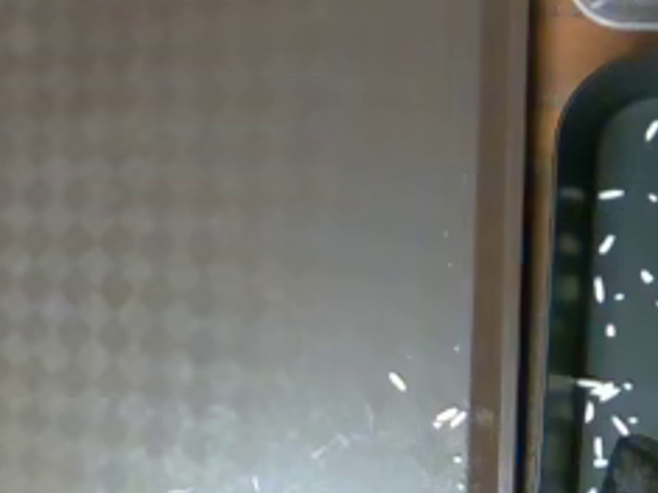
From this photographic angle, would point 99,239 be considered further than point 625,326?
Yes

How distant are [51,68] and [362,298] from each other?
0.479 feet

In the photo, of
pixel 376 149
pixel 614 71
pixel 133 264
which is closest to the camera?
pixel 614 71

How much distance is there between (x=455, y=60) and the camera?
0.296 metres

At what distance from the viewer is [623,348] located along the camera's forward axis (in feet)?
0.952

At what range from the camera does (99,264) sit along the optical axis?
0.335m

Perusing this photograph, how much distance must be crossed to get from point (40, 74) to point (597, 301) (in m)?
0.210

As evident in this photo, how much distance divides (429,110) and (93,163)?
12.4 centimetres

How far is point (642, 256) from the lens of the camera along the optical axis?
287mm

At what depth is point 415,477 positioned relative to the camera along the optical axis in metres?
0.309

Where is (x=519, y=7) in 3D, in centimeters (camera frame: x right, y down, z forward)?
(5.6, -7.3, 28.7)

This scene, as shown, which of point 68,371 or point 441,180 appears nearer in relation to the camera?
point 441,180

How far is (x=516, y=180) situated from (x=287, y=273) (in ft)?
0.261

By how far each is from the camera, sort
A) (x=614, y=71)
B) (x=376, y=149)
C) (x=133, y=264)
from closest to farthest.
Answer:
(x=614, y=71), (x=376, y=149), (x=133, y=264)

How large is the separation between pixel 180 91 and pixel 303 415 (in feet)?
0.397

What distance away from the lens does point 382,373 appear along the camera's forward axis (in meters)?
0.309

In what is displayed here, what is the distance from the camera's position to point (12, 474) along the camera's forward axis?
353mm

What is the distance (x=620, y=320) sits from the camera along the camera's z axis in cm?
29.0

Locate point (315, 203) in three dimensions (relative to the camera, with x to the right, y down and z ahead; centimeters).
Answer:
(-0.6, -1.5, 31.1)

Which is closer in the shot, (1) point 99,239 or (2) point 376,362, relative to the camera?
(2) point 376,362

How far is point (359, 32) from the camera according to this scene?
303 millimetres

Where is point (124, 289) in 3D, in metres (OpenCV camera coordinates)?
(-0.076, 0.016, 0.333)

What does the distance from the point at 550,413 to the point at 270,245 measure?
0.330 feet
